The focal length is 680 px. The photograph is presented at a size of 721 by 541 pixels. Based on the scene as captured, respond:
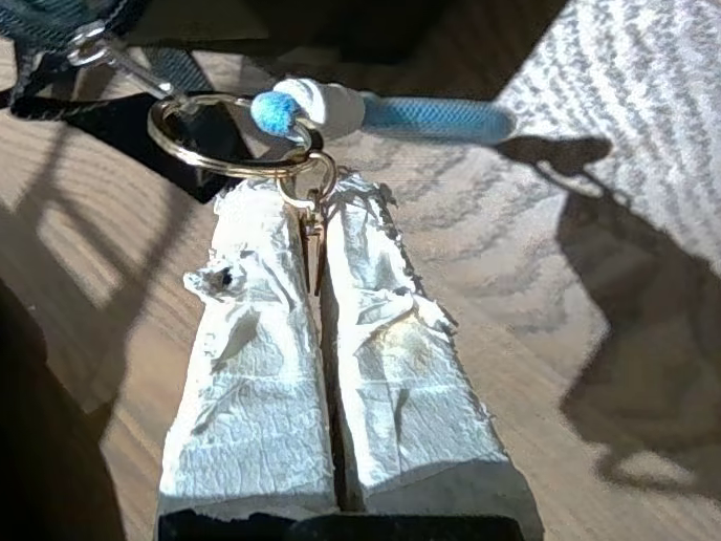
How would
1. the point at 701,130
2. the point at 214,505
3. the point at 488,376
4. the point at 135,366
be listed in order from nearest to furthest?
the point at 214,505, the point at 701,130, the point at 488,376, the point at 135,366

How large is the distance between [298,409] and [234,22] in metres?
0.135

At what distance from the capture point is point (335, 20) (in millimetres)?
222

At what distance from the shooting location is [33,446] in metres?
0.452

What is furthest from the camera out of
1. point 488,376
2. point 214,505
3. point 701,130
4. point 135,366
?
point 135,366

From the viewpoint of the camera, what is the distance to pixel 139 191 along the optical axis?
36.0cm

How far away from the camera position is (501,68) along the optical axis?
261mm

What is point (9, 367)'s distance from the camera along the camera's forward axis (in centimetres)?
45.1

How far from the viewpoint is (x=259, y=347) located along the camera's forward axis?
0.086 meters

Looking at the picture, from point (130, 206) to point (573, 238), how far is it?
0.759ft

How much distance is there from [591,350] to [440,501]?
0.203m

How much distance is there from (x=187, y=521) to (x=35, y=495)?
467mm

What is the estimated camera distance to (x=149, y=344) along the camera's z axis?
37.8 centimetres

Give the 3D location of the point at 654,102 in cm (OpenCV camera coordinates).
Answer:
(9.7, -5.7, 24.1)

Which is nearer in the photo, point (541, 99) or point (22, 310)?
point (541, 99)

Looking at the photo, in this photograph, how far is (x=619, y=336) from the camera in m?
0.262

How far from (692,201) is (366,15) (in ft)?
0.411

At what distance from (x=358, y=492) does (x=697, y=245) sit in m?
0.203

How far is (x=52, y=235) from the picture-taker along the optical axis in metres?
0.403

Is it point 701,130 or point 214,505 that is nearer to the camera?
point 214,505

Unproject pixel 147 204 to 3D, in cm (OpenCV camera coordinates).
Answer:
(-11.8, -3.6, 35.9)

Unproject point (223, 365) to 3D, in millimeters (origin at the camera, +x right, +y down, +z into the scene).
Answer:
(-17, 12, 84)

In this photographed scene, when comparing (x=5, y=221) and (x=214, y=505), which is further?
(x=5, y=221)
